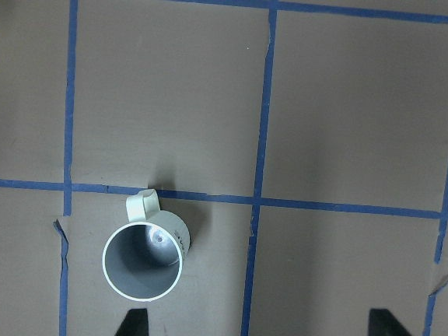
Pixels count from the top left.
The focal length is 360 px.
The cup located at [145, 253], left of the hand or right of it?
Left
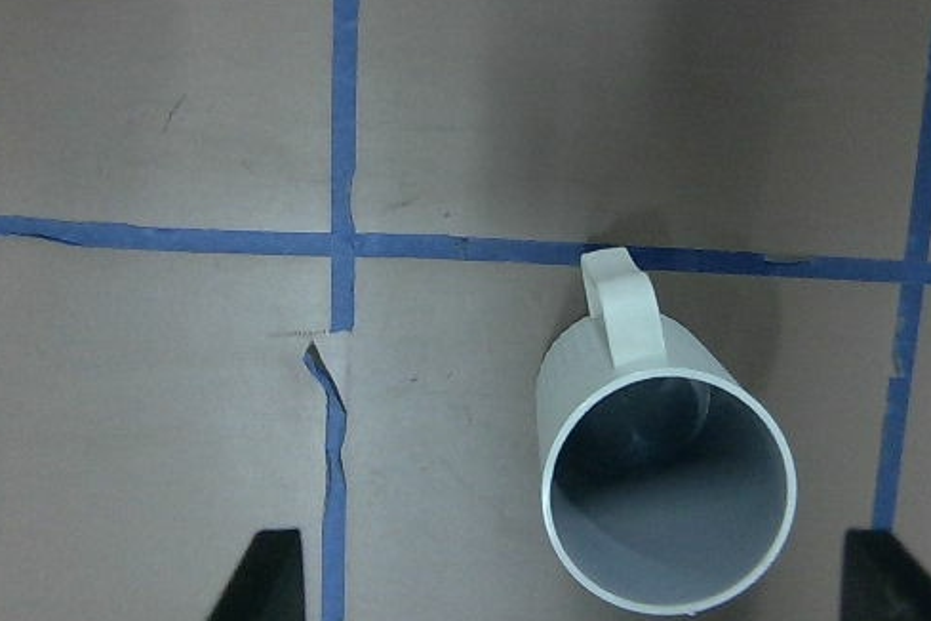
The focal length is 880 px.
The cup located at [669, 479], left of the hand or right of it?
Right
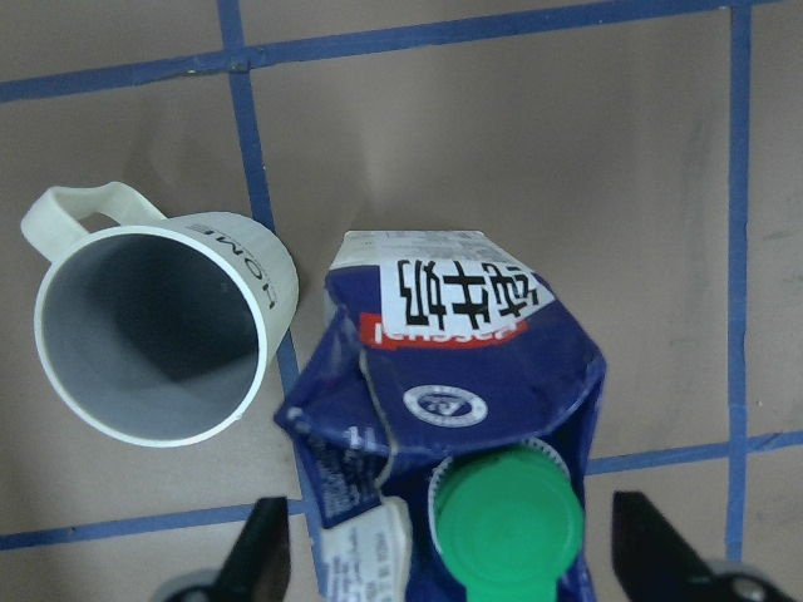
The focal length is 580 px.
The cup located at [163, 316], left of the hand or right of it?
Left
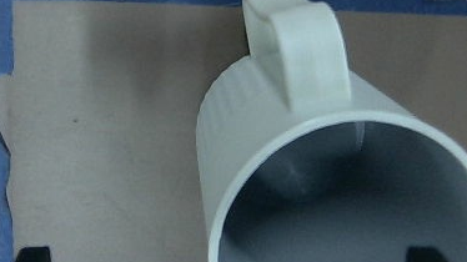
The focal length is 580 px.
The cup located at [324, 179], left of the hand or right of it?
Right
